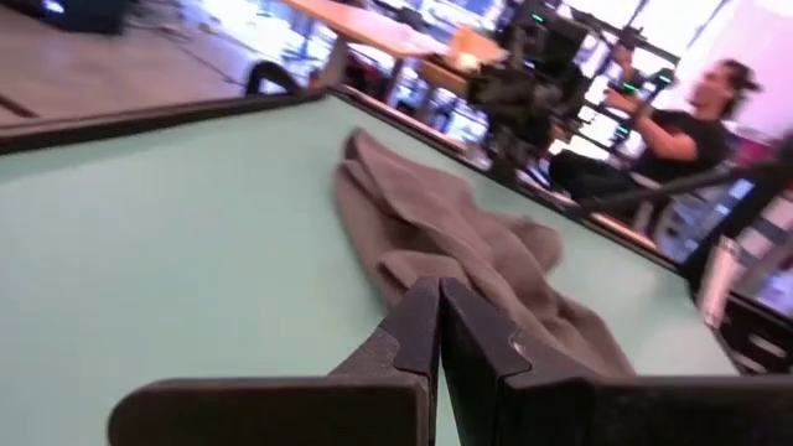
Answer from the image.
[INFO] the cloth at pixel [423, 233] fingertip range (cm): 26
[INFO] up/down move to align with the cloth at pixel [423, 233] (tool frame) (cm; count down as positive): 8
